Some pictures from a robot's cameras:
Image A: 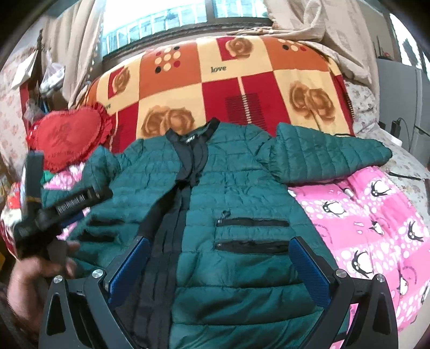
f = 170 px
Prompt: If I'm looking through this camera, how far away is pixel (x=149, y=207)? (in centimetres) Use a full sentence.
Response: In this image, the depth of pixel (x=149, y=207) is roughly 28.3cm.

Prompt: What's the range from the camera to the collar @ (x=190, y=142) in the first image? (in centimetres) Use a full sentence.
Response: The distance from the camera to the collar @ (x=190, y=142) in the first image is 45.6cm.

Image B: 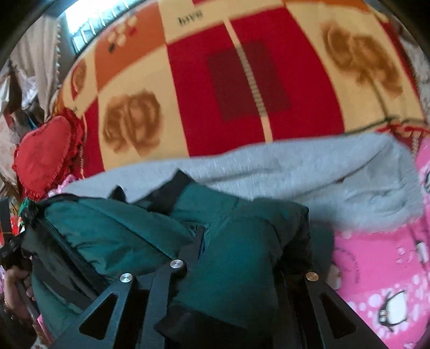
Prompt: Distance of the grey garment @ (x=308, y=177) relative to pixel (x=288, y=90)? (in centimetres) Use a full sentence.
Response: Going straight from pixel (x=288, y=90) to the grey garment @ (x=308, y=177) covers 14.4cm.

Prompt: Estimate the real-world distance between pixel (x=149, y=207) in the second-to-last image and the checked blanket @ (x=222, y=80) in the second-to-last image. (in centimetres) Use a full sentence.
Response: The Euclidean distance from pixel (x=149, y=207) in the second-to-last image to the checked blanket @ (x=222, y=80) in the second-to-last image measures 47.8cm.

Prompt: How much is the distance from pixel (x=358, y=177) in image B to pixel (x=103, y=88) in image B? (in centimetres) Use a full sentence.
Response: The estimated distance from pixel (x=103, y=88) in image B to pixel (x=358, y=177) in image B is 58.7cm.

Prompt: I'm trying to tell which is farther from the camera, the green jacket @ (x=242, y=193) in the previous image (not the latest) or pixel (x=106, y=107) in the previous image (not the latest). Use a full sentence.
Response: Checking the green jacket @ (x=242, y=193) in the previous image (not the latest) against pixel (x=106, y=107) in the previous image (not the latest), the farther from the camera turns out to be pixel (x=106, y=107) in the previous image (not the latest).

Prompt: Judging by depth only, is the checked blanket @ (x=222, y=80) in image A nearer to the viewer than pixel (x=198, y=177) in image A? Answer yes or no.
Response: No

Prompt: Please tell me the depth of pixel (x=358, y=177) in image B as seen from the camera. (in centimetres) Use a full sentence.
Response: The distance between the lens and pixel (x=358, y=177) in image B is 16.7cm.

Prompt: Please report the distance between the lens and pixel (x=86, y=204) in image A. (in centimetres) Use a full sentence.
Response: The depth of pixel (x=86, y=204) in image A is 14.6cm.

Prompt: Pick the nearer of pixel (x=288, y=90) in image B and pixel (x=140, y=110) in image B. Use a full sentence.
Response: Measured from the camera, the closer of pixel (x=288, y=90) in image B and pixel (x=140, y=110) in image B is pixel (x=288, y=90) in image B.

